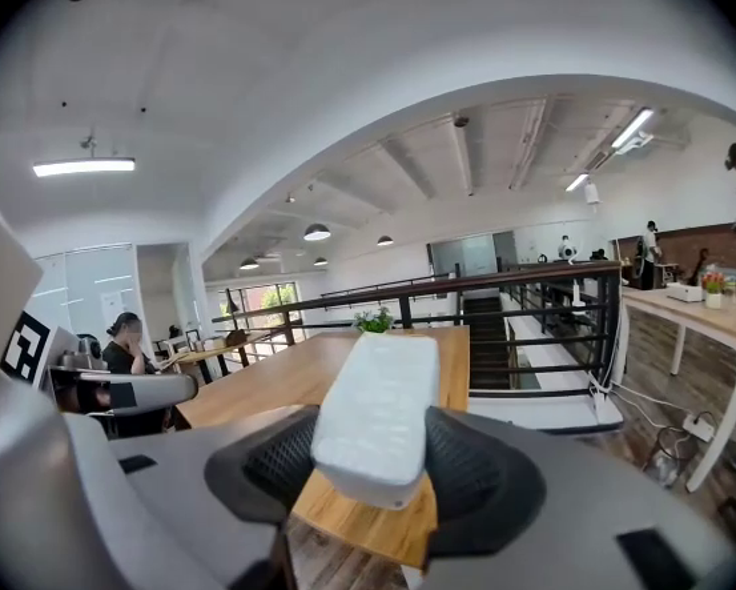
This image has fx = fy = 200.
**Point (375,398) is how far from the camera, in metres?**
about 0.094 m

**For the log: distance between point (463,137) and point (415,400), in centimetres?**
about 472.5 cm

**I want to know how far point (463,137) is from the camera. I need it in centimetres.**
about 316.6 cm

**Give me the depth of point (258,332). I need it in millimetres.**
about 2119 mm

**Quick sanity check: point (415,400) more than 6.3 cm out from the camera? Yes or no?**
yes

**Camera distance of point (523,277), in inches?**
about 37.7 in

